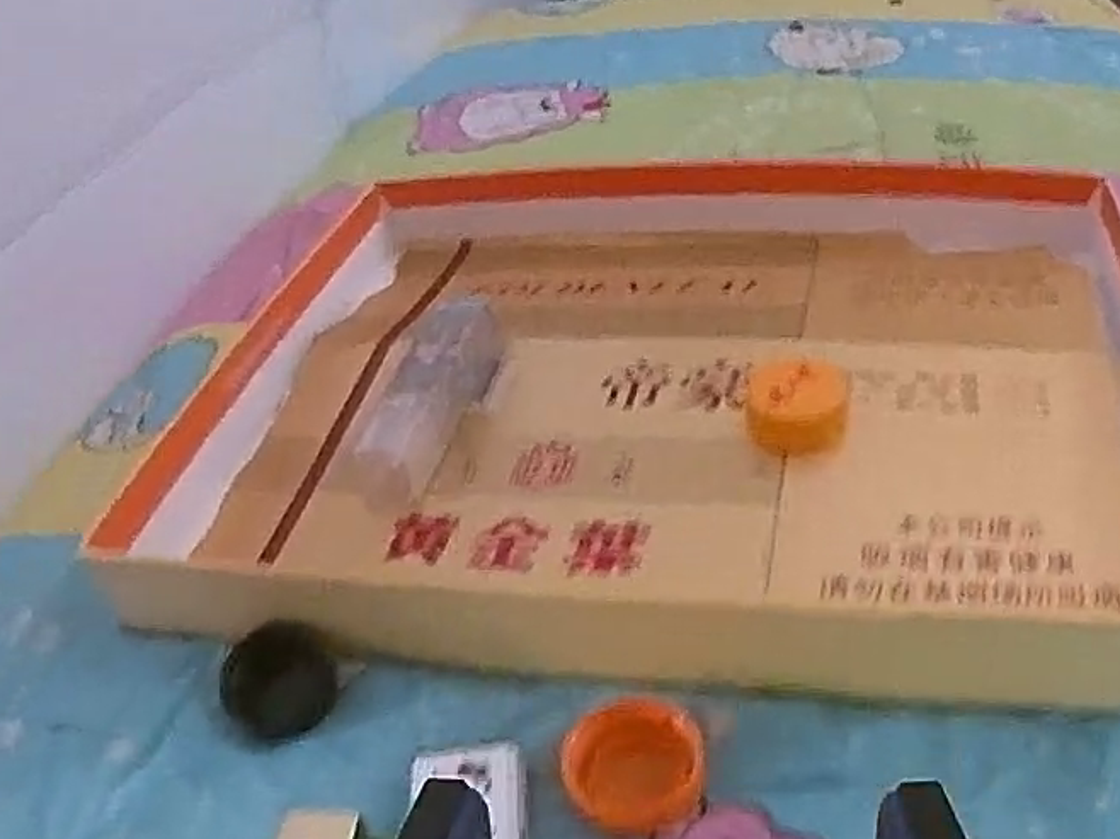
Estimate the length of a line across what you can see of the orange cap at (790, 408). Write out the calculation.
True span: about 3.1 cm
Edges: (742, 408), (850, 408)
Span in pixels = 850 - 742 = 108 px
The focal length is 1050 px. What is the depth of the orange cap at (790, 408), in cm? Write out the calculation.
Distance from the camera = focal length * true span / span in pixels = 1050 * 3.1 / 108 = 30.1 cm
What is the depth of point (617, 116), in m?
0.532
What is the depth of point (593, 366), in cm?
34.0
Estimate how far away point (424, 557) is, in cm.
28.9
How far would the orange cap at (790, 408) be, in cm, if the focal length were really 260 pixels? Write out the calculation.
Distance from the camera = focal length * true span / span in pixels = 260 * 3.1 / 108 = 7.5 cm
